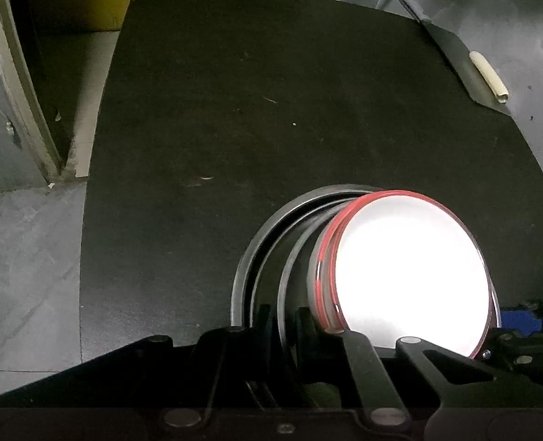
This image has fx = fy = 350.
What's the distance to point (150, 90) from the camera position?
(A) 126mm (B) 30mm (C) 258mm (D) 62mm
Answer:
C
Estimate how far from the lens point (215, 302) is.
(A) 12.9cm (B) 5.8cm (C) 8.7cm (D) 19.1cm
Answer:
D
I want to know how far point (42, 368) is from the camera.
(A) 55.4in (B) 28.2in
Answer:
B
